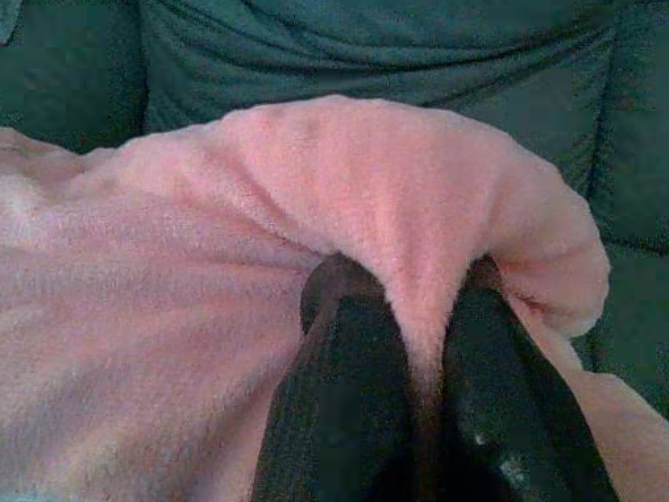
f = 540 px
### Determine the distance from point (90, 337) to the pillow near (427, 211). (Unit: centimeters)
6.4 centimeters

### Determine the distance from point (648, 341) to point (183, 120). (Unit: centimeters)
46.7 centimeters

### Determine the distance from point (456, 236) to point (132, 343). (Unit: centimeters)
6.0 centimeters

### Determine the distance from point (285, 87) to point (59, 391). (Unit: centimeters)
42.8 centimeters

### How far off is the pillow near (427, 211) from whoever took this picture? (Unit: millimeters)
84 millimeters

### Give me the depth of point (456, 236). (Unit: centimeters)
8.1 centimeters

